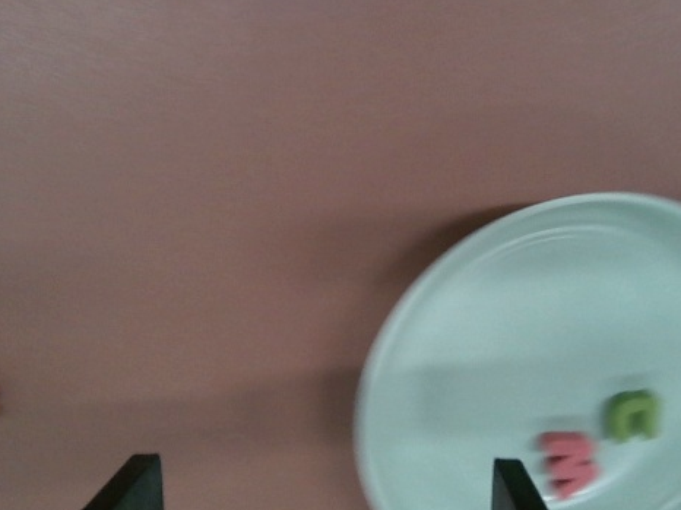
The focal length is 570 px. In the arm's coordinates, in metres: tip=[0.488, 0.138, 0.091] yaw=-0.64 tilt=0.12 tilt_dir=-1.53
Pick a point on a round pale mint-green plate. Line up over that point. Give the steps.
Round pale mint-green plate: pixel (580, 300)
Going straight down, the gripper lands at: (326, 352)
Gap right in the picture: about 0.115 m
Gap up in the picture: about 0.022 m
Picture right, in the arm's axes = (cos(yaw), sin(yaw)) = (cos(-0.64), sin(-0.64)) = (0.802, -0.597)
Picture up, in the arm's axes = (-sin(yaw), cos(yaw)) = (0.597, 0.802)
Move = gap right * picture right + gap up * picture up = 0.115 * (0.802, -0.597) + 0.022 * (0.597, 0.802) = (0.105, -0.051) m
Target = tip + move = (0.488, 0.138) + (0.105, -0.051) = (0.593, 0.087) m
Length of the move = sqrt(0.105^2 + (-0.051)^2) = 0.117 m
Lined up already (within 0.02 m)? 0.117 >= 0.02, so no
